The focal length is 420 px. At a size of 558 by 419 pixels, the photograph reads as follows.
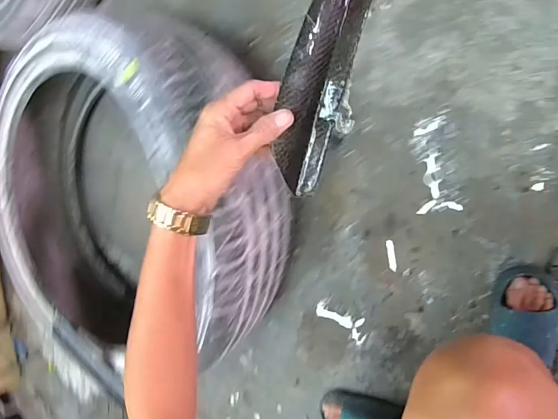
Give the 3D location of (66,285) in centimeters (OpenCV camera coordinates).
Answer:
(-53.4, 19.3, 92.4)

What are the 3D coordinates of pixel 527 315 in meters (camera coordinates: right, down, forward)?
(0.357, 0.162, 0.514)

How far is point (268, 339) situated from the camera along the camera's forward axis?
800 millimetres

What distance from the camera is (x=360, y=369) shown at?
71.8 cm

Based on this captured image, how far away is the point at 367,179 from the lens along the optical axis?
635 millimetres

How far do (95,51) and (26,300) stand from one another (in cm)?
56.2

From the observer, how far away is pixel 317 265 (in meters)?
0.710

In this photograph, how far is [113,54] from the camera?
502 millimetres

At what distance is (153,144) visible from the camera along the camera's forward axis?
501 mm

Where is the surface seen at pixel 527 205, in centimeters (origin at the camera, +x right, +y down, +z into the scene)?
(36.8, -0.1, 53.7)

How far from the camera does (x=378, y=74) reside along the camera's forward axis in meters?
0.587

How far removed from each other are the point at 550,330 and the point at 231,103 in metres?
0.545

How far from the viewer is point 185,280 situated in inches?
14.23

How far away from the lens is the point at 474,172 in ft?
1.837
